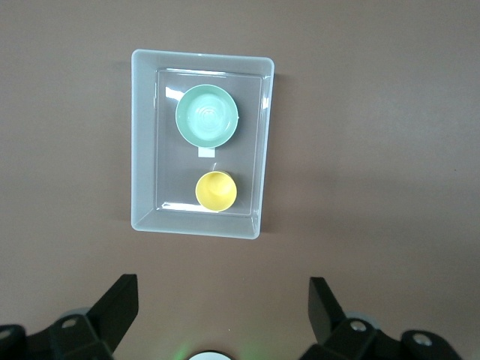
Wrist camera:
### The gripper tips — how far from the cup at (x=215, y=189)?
41.2 centimeters.

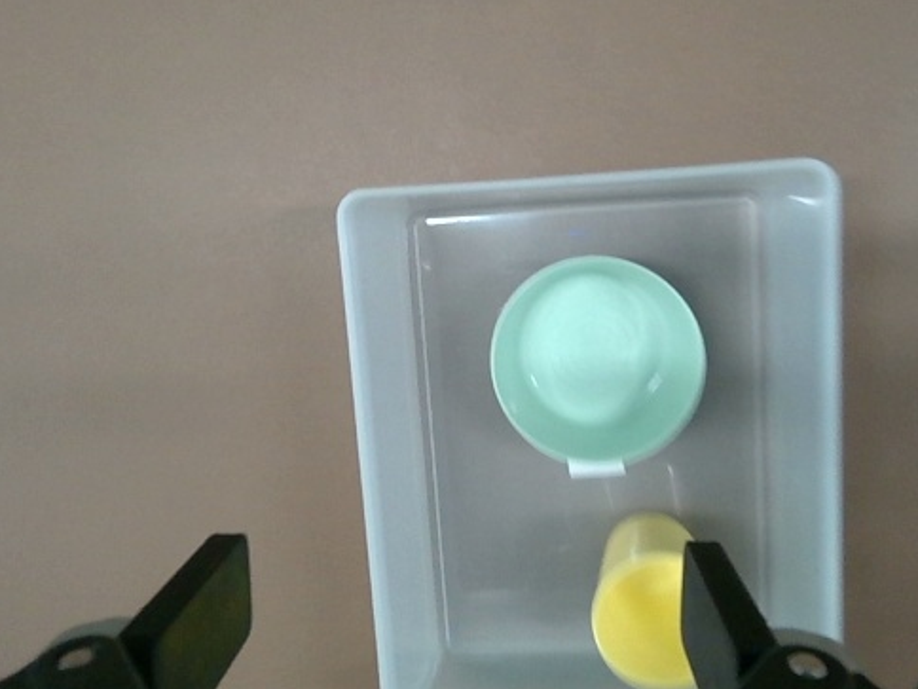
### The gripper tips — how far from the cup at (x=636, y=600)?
27.3 centimeters.

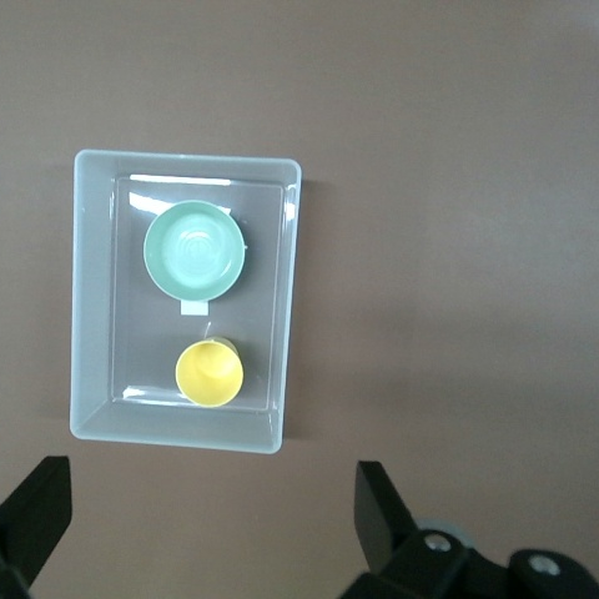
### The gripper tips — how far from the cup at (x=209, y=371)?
41.5 centimeters.

